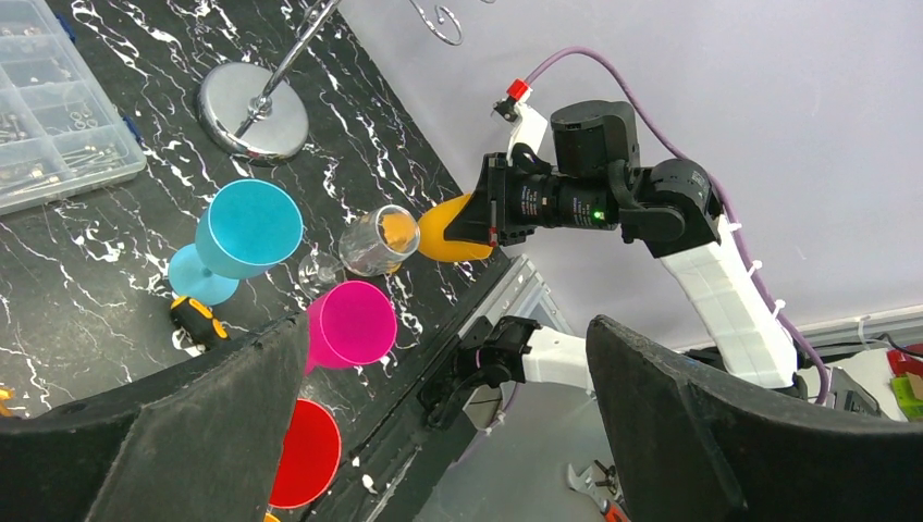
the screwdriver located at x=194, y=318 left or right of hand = left
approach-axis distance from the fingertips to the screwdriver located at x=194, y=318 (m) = 0.19
